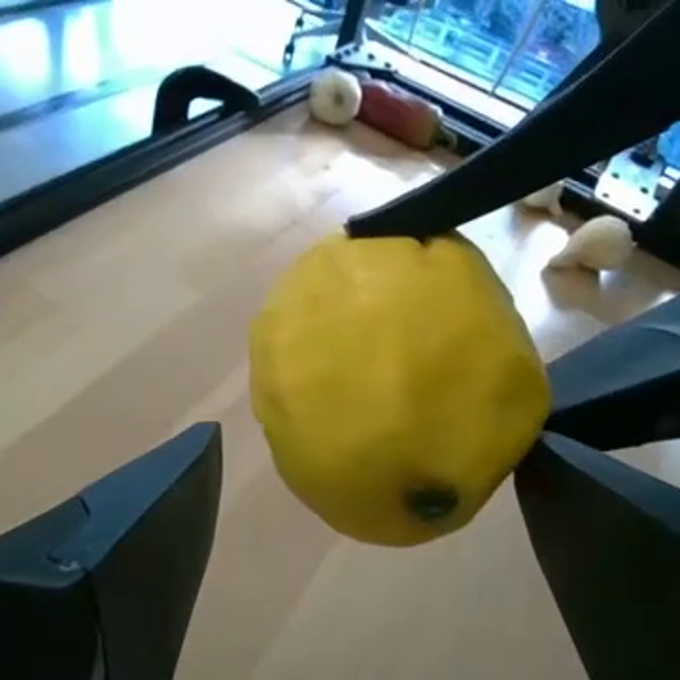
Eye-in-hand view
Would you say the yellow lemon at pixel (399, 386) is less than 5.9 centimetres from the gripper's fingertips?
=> yes
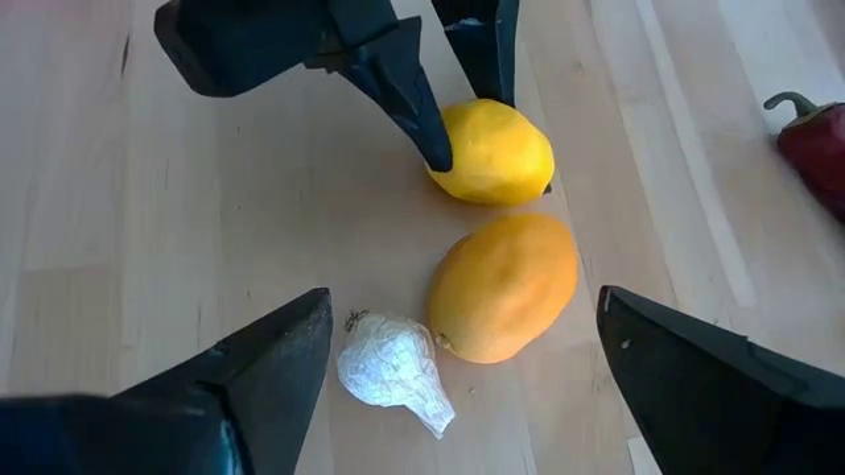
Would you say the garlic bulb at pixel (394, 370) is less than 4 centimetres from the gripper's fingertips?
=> no
